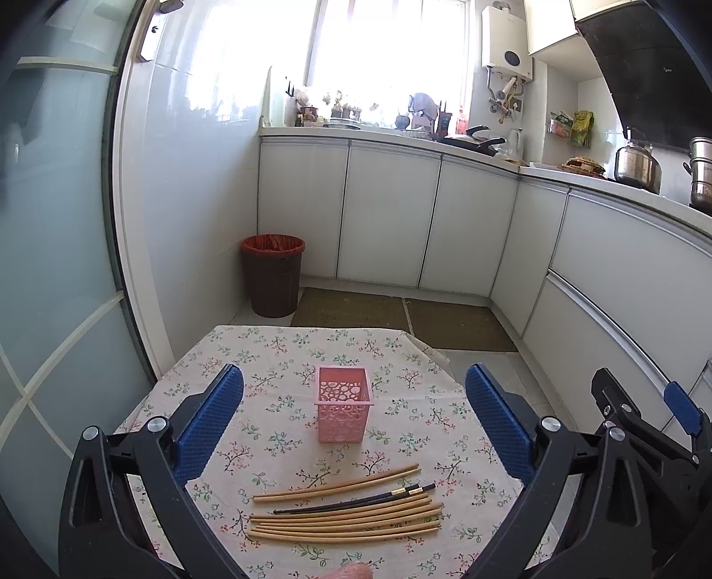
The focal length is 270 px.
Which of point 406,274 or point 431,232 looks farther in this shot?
point 406,274

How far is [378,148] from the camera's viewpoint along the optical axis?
1.045 metres

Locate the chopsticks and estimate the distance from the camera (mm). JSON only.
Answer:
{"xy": [352, 517], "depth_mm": 260}

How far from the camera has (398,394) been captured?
18.99 inches

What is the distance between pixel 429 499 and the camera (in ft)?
0.935

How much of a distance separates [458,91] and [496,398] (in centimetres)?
197.9

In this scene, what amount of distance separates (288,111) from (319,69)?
507 millimetres

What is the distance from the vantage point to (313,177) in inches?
43.65

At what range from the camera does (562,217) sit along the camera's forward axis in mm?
762

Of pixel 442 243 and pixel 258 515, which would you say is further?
pixel 442 243

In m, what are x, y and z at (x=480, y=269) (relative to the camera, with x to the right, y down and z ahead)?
(0.624, -0.108, 1.272)

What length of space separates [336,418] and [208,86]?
2.917 ft

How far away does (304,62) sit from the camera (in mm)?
1306

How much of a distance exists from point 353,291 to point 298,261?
1.294 feet

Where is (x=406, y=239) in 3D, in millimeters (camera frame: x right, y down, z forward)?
(230, -234, 1225)

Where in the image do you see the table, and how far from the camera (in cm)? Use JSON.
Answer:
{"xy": [285, 352], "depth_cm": 54.3}

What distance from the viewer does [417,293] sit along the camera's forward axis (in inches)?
53.68

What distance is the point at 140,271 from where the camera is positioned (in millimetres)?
369

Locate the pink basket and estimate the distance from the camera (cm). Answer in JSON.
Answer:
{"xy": [343, 410], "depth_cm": 33.6}

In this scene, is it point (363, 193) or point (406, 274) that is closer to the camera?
point (363, 193)
